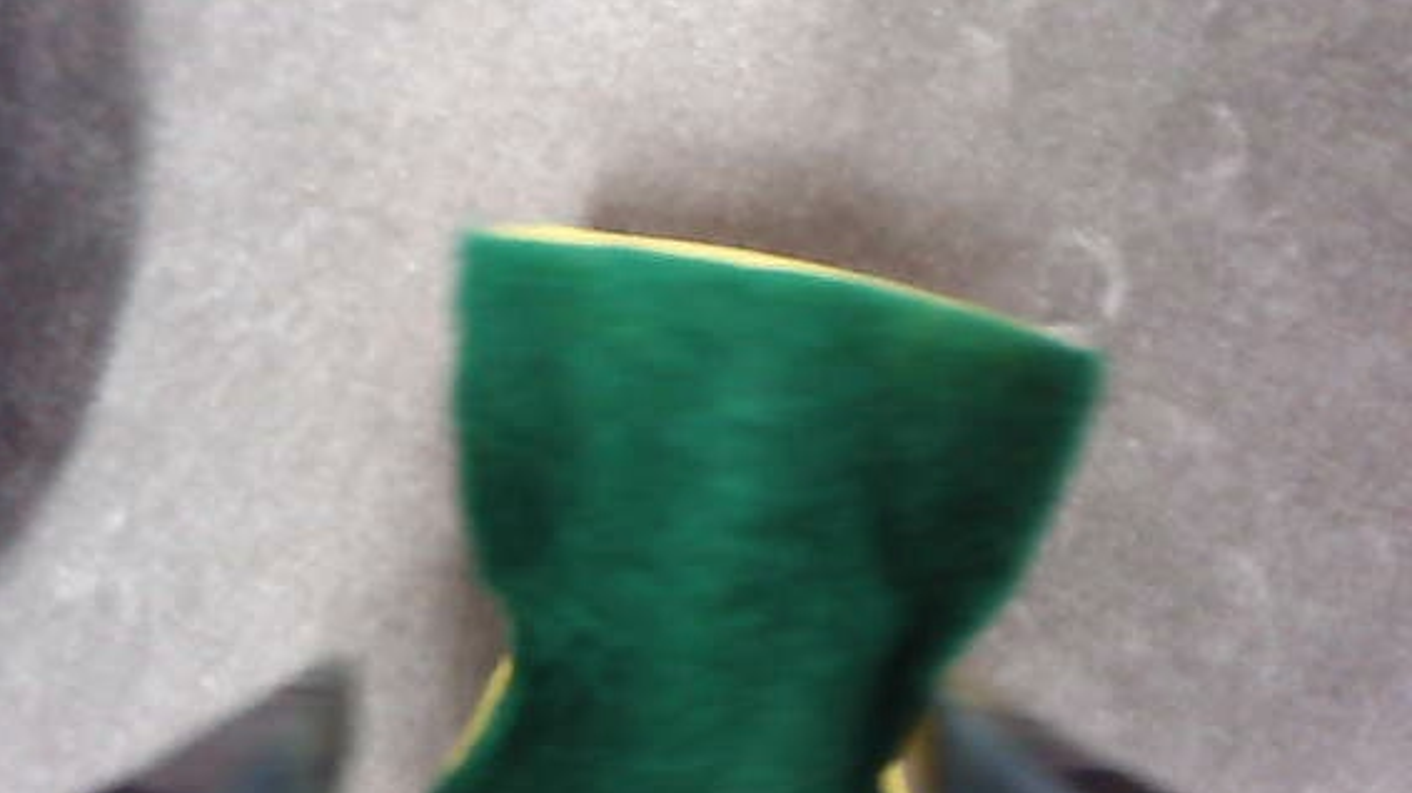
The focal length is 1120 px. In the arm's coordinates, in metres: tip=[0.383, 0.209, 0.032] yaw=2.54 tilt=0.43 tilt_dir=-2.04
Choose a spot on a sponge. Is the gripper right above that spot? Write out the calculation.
Sponge: pixel (759, 480)
Going straight down, the gripper lands at: (632, 680)
Offset right in the image: about 0.014 m
Offset up in the image: about 0.023 m
Image right, in the arm's axes = (cos(yaw), sin(yaw)) = (cos(2.54), sin(2.54)) = (-0.824, 0.566)
Image up, in the arm's axes = (-sin(yaw), cos(yaw)) = (-0.566, -0.824)
Move = offset right * image right + offset up * image up = 0.014 * (-0.824, 0.566) + 0.023 * (-0.566, -0.824) = (-0.025, -0.011) m
Goal = tip + move = (0.383, 0.209) + (-0.025, -0.011) = (0.358, 0.198) m
Distance to move = sqrt((-0.025)^2 + (-0.011)^2) = 0.027 m
Lined up (within 0.02 m)? 0.027 >= 0.02, so no
